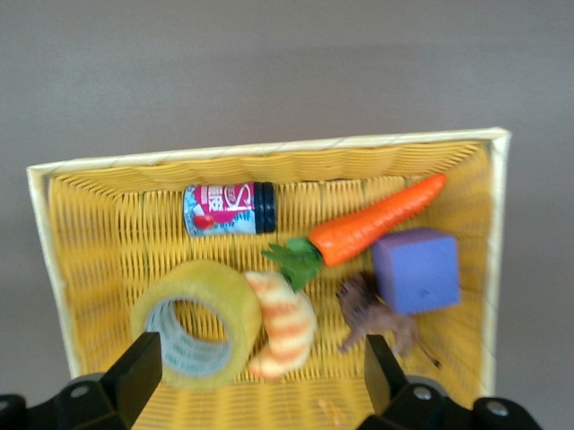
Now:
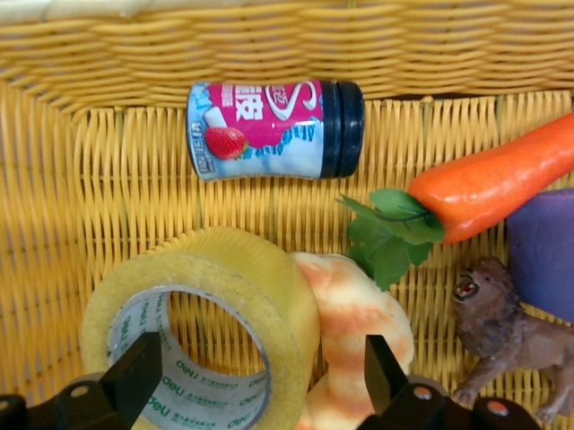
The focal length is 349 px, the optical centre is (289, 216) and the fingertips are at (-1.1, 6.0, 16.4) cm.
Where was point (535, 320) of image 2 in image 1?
[383, 307]
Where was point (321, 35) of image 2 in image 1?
[252, 165]
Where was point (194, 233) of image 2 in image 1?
[188, 266]
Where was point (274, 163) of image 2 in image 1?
[230, 230]
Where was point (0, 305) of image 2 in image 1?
[82, 309]
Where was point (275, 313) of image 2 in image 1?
[232, 310]
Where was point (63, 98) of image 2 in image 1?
[109, 190]
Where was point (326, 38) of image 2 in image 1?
[255, 165]
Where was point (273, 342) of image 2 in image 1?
[231, 324]
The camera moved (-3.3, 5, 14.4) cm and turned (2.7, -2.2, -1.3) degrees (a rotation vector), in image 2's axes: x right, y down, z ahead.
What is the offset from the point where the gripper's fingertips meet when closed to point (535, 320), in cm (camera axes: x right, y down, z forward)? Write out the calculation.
Same point in image 1: (383, 307)
Lens distortion: small
With the camera's turn undone = (383, 307) rotated by (-2.7, 2.2, 1.3) degrees = (397, 328)
Parallax in x = 397 - 535 = -138 px
Pixels from centre = 397 - 289 = 108 px
Depth = (focal length × move right - pixels from centre × move ahead) / parallax = (349 × (-3.3) - 108 × 14.4) / (-138) = (-1151.7 - 1555.2) / (-138) = -2706.9 / (-138) = 19.6 cm
Right of the camera ≈ 14.1 cm
Down from the camera ≈ 5.9 cm
From the fingertips = (right, down, depth) - fingertips = (14.1, 5.9, 19.6) - (-1.1, 6.0, 16.4) = (15.2, -0.1, 3.2) cm
Between the fingers? no
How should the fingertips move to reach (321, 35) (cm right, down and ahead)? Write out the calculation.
Same point in image 1: (252, 165)
Lens distortion: small
With the camera's turn undone = (252, 165) rotated by (-2.7, 2.2, 1.3) degrees = (267, 181)
Parallax in y = 181 - 35 = 146 px
Pixels from centre = 181 - 216 = -35 px
Depth = (focal length × move down - pixels from centre × move ahead) / parallax = (349 × 5 - (-35) × 14.4) / 146 = (1745 - (-504)) / 146 = 2249 / 146 = 15.4 cm
Right of the camera = (x - centre x) × depth / focal length = (321 - 289) × 15.4 / 349 = 1.4 cm
Down from the camera = (y - centre y) × depth / focal length = (35 - 216) × 15.4 / 349 = -8.0 cm
From the fingertips = (right, down, depth) - fingertips = (1.4, -8.0, 15.4) - (-1.1, 6.0, 16.4) = (2.5, -14.0, -1.0) cm
Between the fingers? no
